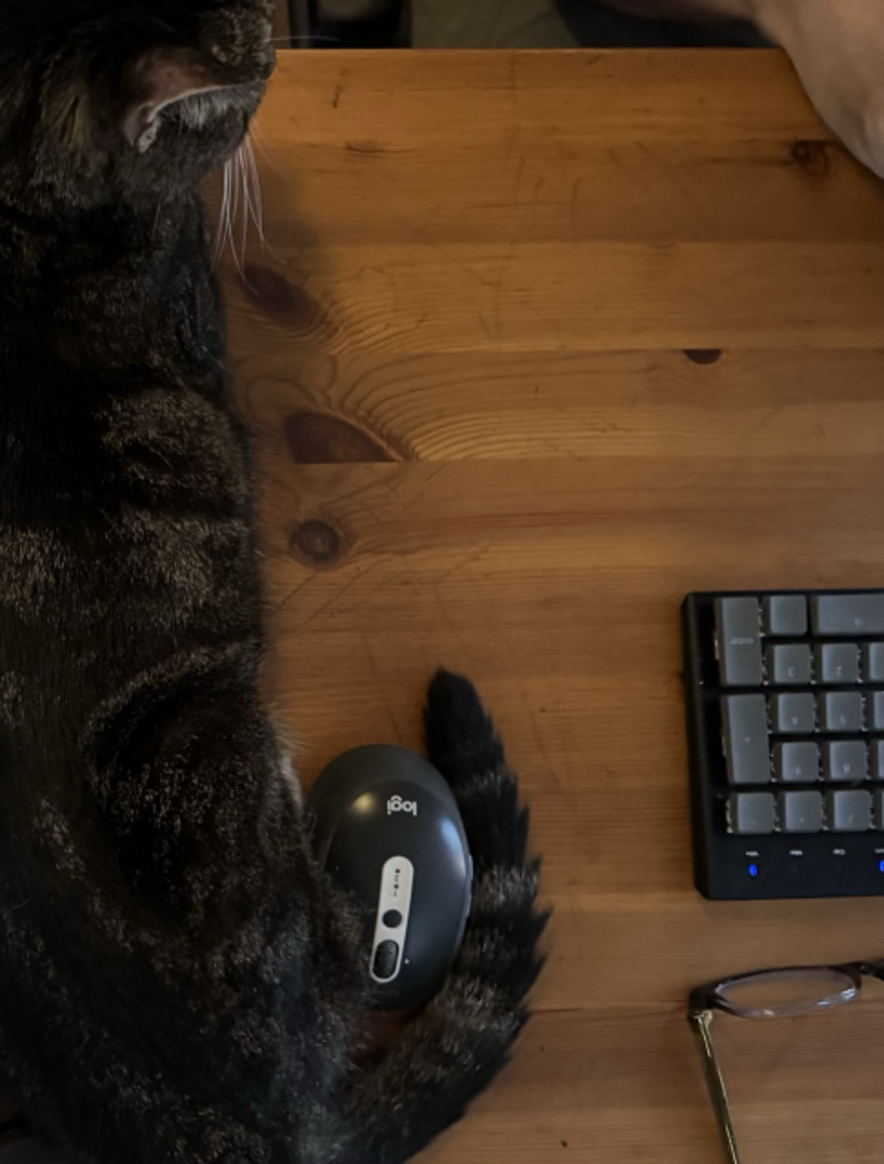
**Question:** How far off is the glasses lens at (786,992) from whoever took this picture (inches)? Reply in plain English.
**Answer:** Somewhere near 21.3 in.

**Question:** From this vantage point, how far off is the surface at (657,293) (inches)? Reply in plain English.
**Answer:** I'd say 22.6 in.

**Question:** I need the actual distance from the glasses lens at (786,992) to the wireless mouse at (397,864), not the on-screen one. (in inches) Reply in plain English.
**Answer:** About 6.4 in, straight-line.

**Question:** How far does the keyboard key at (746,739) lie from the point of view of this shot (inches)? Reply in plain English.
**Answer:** About 21.2 in from the camera.

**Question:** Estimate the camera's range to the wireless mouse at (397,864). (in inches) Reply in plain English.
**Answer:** It's about 21.2 in away.

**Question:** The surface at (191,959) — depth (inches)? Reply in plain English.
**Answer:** Estimated at 19.8 in.

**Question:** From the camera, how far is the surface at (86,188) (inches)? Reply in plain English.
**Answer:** Maybe 20.7 in.

